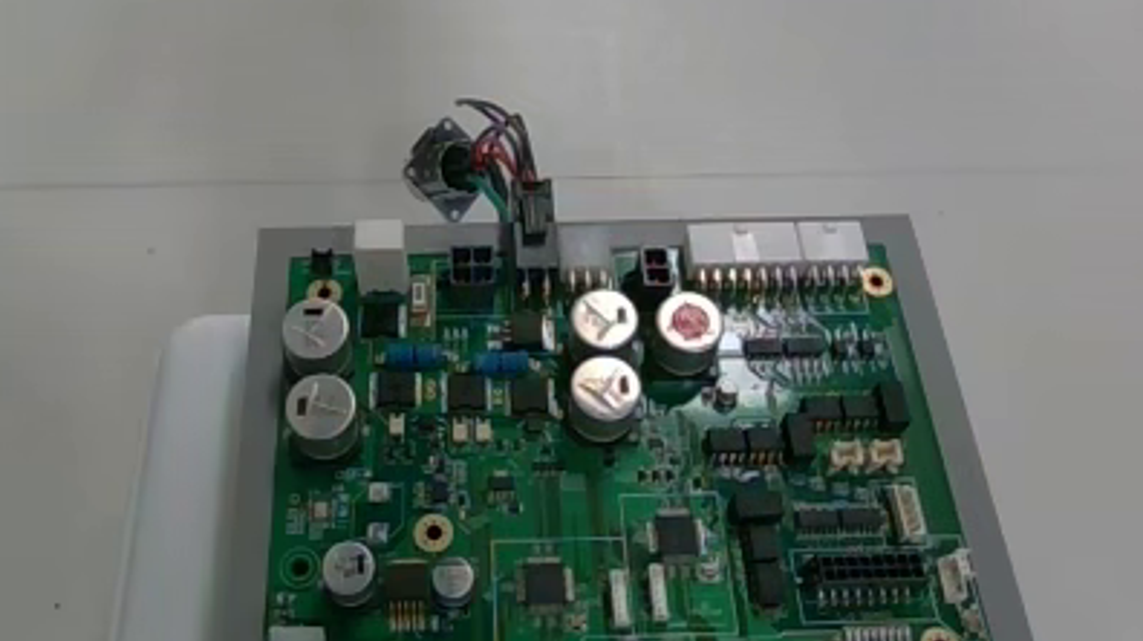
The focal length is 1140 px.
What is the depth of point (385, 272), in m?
0.310
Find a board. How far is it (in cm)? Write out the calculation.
Position in the image: (673, 596)
Opposite edges: (270, 525), (957, 511)
Apparent size = √((957 - 270)² + (525 - 511)²) = 687 px
Actual size ≈ 17.1 cm
Depth = focal length × actual size / apparent size = 1140 × 17.1 / 687 = 28.4 cm
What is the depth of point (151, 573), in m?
0.309
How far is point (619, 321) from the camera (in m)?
0.296
